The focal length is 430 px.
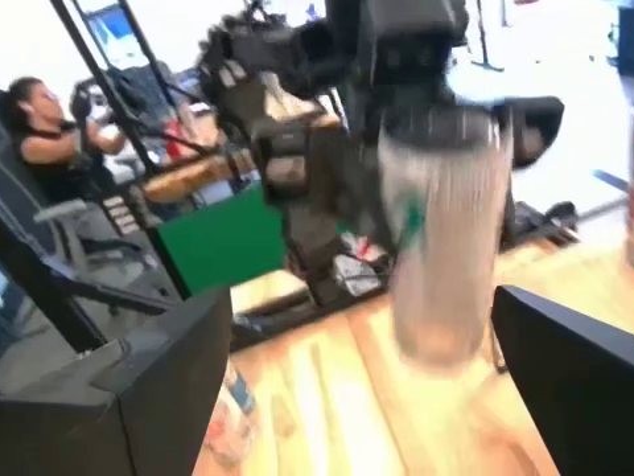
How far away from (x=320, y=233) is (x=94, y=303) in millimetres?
358

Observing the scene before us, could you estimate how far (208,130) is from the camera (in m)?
1.986

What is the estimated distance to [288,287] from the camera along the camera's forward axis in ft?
2.673

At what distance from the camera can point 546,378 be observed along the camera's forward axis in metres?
0.084

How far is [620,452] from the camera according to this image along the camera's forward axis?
66 mm

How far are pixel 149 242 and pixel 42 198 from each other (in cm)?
85.8

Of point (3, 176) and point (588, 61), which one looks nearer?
point (3, 176)

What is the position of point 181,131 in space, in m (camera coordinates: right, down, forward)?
(-0.608, -0.479, 1.961)

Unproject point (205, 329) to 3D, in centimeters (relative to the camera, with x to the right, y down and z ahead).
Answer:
(-2.2, 1.8, 8.7)

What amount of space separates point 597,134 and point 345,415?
2812mm

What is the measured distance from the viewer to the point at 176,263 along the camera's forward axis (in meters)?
1.758

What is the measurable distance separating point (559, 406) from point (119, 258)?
271.6cm

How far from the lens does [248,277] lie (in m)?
1.818

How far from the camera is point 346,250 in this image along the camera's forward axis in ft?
2.504

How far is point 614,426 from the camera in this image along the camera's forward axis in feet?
0.220

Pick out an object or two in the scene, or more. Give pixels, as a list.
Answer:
- carried can (441, 251)

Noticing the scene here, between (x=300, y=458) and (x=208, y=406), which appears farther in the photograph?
(x=300, y=458)

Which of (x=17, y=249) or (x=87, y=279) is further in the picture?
(x=87, y=279)
